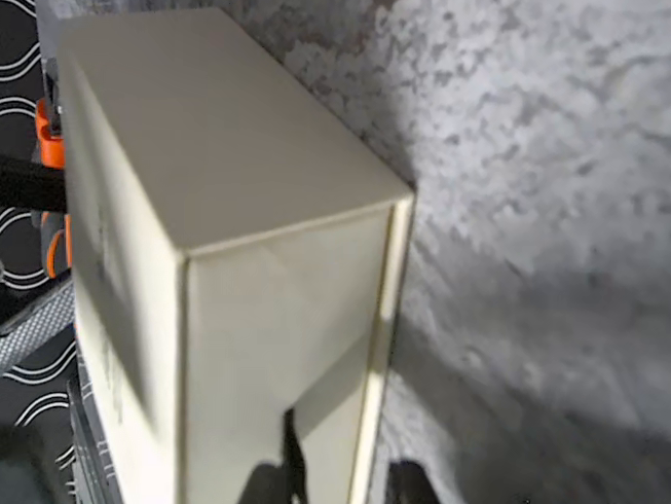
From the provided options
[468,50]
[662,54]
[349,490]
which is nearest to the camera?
[662,54]

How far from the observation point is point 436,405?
4.16 inches

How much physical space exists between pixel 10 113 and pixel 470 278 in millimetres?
532

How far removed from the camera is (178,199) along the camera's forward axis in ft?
0.31

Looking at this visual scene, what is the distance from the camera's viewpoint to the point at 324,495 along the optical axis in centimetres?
12.8

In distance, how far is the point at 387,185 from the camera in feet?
0.32

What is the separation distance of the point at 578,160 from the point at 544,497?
0.130 feet

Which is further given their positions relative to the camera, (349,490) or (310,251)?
(349,490)

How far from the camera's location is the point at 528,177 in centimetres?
7.8

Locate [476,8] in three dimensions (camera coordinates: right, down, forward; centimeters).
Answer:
(1.7, -2.7, 7.8)

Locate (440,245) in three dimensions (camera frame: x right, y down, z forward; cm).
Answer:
(1.4, -0.2, 9.6)

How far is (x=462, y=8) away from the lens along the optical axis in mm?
80

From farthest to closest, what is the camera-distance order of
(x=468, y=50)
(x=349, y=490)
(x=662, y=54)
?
(x=349, y=490)
(x=468, y=50)
(x=662, y=54)

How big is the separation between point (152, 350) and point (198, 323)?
0.055ft

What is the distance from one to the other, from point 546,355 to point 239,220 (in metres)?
0.04

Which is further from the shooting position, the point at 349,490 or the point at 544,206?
the point at 349,490

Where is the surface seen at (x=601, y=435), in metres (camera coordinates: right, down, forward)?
(0.028, 0.017, 0.078)

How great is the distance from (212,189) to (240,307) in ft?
0.05

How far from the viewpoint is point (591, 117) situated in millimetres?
68

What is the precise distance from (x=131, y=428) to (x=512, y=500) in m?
0.07

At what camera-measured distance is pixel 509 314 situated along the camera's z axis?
3.39 inches

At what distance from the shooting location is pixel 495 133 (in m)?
0.08

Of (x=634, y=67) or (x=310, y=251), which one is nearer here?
(x=634, y=67)
